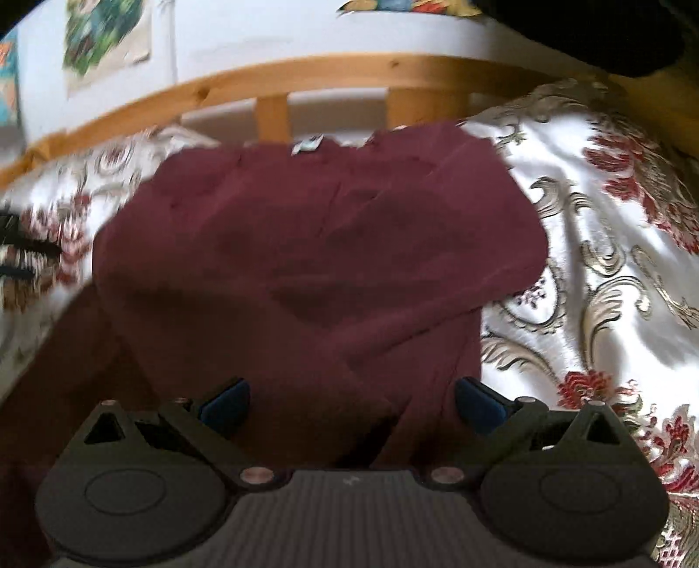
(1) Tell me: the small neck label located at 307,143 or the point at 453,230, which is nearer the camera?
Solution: point at 453,230
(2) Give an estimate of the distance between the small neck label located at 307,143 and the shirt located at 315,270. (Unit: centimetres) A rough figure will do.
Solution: 26
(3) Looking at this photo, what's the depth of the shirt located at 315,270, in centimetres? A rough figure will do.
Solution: 22
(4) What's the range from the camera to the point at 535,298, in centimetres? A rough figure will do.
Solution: 20
